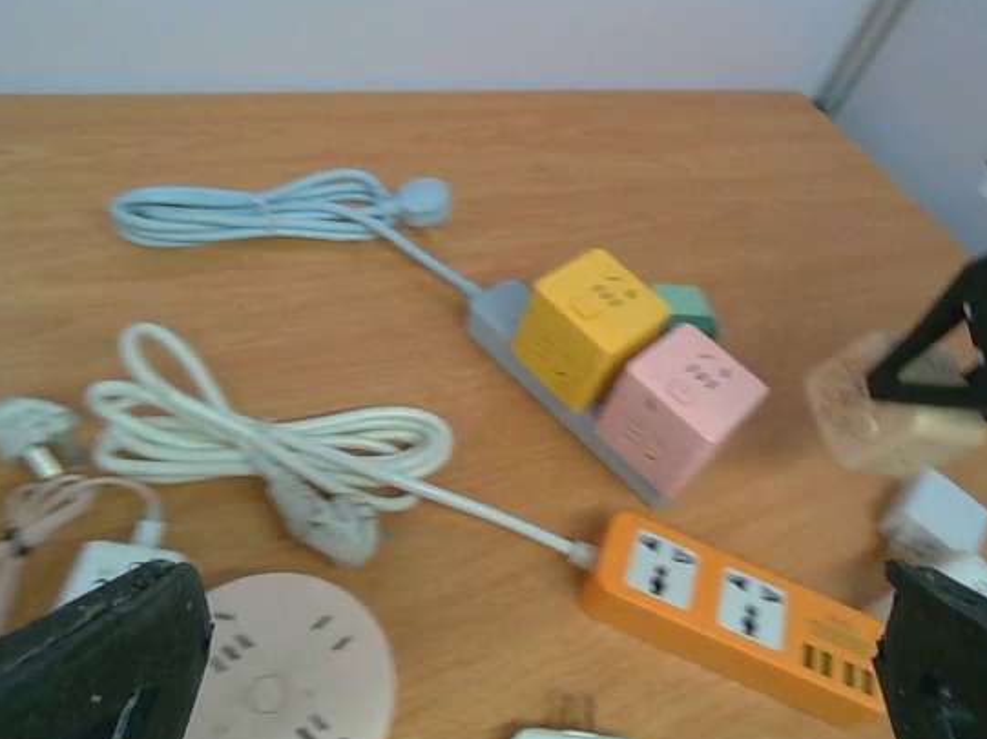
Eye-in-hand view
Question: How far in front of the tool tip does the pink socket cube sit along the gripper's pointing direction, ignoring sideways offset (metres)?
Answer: 0.244 m.

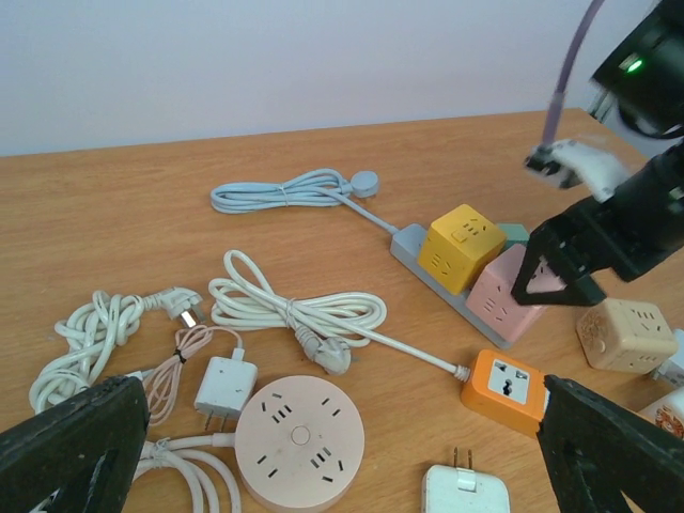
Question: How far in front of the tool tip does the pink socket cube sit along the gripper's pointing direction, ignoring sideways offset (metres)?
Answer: 0.269 m.

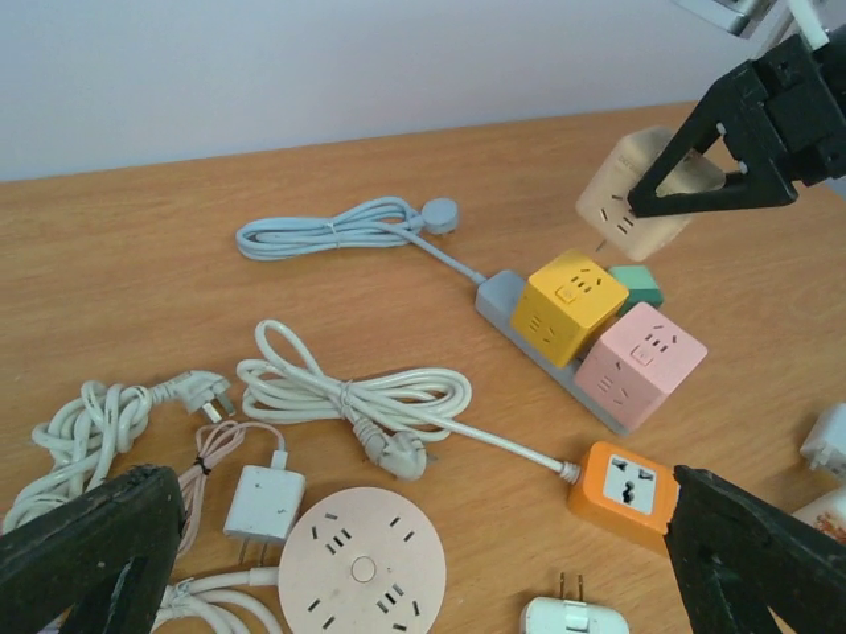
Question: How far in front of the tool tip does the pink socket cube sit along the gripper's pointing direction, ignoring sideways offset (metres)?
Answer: 0.239 m.

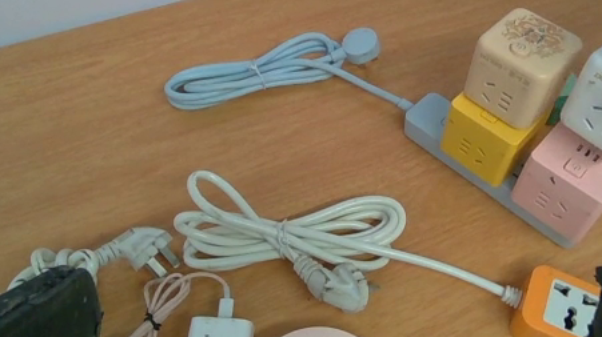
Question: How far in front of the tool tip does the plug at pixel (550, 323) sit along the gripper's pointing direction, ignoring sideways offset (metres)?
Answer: 0.181 m.

